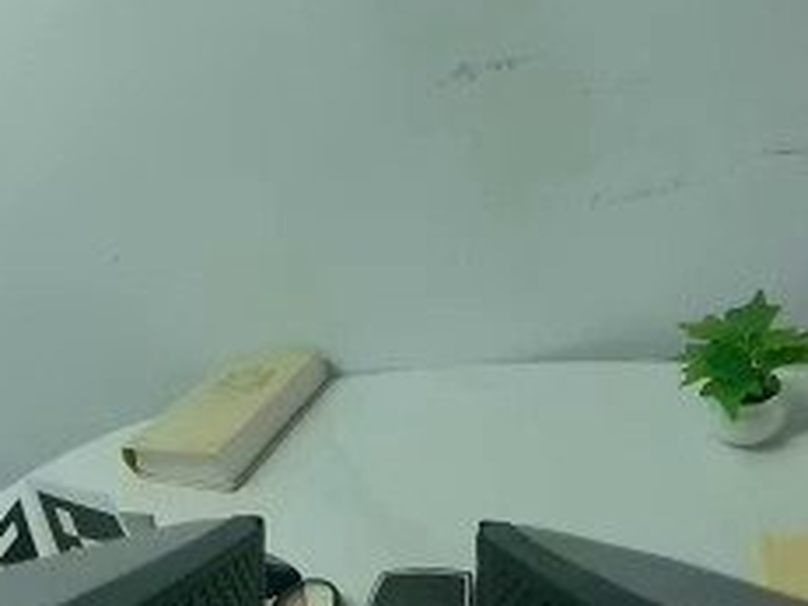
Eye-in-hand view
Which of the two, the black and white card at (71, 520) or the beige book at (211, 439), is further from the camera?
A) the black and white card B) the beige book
B)
